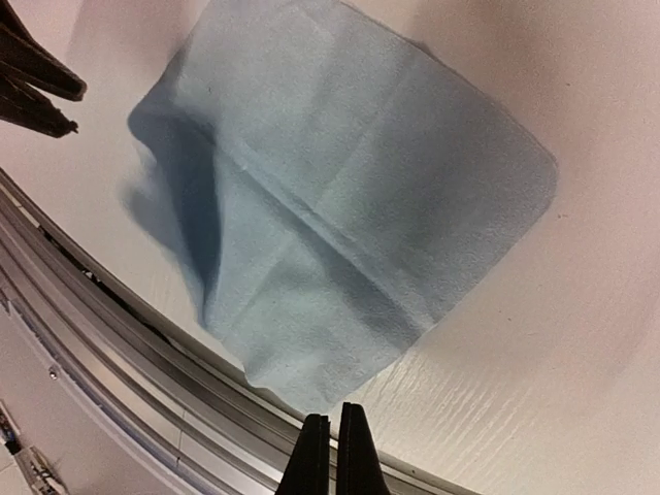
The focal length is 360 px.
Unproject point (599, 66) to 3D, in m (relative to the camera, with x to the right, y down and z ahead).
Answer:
(0.081, -0.053, 0.072)

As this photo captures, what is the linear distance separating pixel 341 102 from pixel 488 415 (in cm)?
11.9

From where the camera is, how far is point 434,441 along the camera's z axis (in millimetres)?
119

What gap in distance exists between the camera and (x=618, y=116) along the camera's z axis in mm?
74

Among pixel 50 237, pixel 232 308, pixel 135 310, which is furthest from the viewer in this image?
pixel 50 237

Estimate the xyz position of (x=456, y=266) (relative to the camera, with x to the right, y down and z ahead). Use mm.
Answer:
(41, 6, 103)

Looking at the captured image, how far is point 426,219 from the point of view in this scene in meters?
0.103

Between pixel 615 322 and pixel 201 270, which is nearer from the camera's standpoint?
pixel 615 322

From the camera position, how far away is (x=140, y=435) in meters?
0.175

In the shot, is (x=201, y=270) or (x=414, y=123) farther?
(x=201, y=270)

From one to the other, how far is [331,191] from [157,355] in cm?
13.6

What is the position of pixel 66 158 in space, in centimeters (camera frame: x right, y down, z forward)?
(-15.0, -5.3, 16.6)

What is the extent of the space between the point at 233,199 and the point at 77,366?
6.91 inches

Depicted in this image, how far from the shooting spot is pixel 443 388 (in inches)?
4.46

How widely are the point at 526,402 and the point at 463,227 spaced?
6.8cm

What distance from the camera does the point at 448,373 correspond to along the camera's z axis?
0.111 metres

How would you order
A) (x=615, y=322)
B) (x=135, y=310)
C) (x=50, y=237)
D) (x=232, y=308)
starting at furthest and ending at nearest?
(x=50, y=237) → (x=135, y=310) → (x=232, y=308) → (x=615, y=322)

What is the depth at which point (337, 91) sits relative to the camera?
4.10 inches

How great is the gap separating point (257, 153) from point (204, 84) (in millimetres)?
37

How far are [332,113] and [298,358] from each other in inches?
3.52

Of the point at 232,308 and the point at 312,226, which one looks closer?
the point at 312,226

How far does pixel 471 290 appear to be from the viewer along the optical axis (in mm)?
103

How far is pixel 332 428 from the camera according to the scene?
0.442 ft
